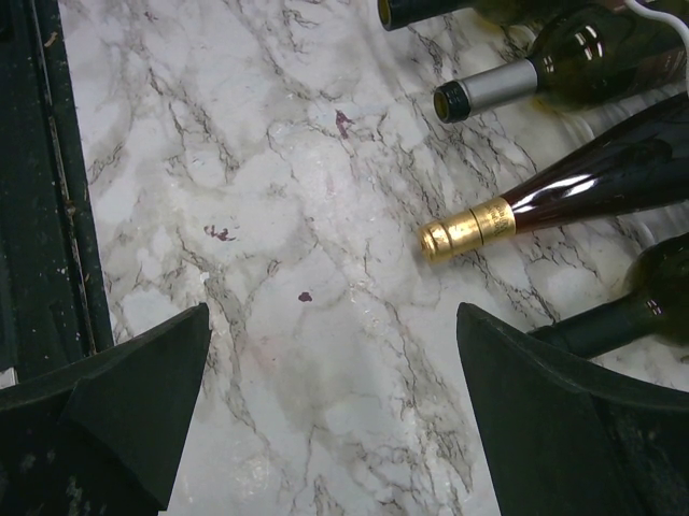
<question>A curtain drawn sideways across the camera's view hides the olive-green wine bottle seen at x=654, y=309 sooner than the gold cap seen at x=455, y=235. Was it drawn from the left or right?
A: right
B: left</question>
<answer>A: right</answer>
<question>If a strip of tape covers one side edge of the picture far enough to hide the olive-green wine bottle seen at x=654, y=309 but not the gold cap seen at x=455, y=235, which edge is it on: left or right?
A: left
B: right</question>
<answer>B: right</answer>
